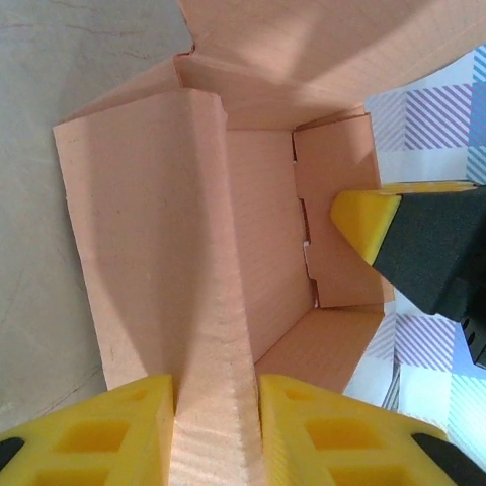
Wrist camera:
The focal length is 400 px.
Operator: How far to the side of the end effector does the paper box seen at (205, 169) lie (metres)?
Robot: left: 0.002
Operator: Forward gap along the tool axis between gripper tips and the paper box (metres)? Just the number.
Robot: 0.012
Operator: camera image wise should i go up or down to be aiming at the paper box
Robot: up
